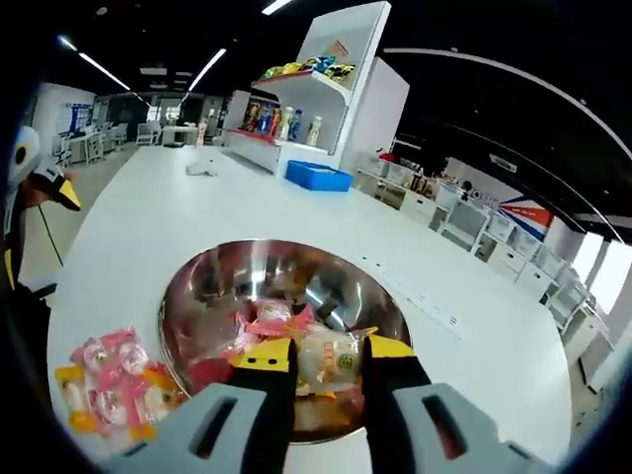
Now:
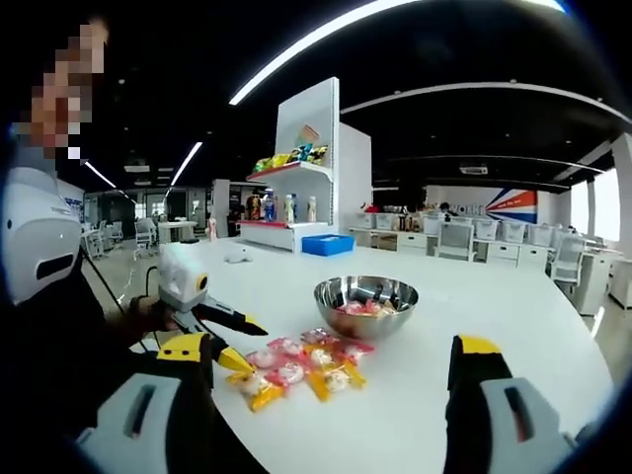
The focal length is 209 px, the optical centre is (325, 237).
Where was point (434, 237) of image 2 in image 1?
[444, 210]
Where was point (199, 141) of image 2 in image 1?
[223, 48]
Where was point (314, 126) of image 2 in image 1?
[346, 44]
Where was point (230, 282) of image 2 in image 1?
[162, 201]
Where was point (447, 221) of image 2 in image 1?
[464, 200]
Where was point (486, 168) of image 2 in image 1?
[515, 167]
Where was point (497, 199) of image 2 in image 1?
[513, 202]
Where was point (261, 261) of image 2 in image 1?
[227, 178]
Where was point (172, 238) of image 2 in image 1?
[175, 142]
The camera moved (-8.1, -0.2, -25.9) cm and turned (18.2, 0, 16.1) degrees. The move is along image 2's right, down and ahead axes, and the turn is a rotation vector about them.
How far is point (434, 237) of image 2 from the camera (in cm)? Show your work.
Match in image 1: (444, 210)
Lens distortion: too large to triangulate
Depth by eye ≈ 225.8 cm
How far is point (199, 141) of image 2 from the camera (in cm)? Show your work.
Match in image 1: (223, 48)
Lens distortion: too large to triangulate
Depth by eye ≈ 370.2 cm
